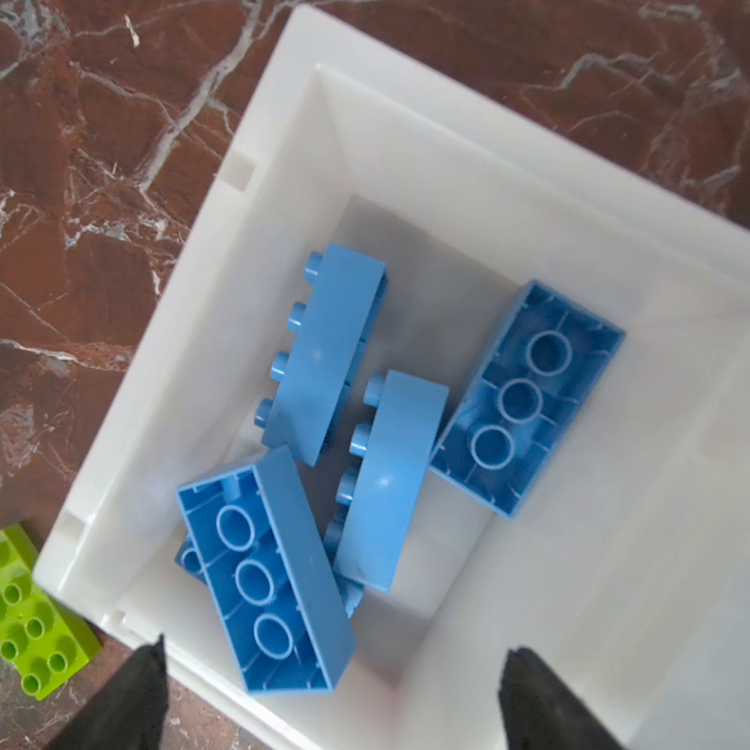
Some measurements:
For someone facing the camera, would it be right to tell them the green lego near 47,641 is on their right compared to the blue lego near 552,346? yes
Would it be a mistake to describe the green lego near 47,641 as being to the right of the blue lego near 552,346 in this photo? yes
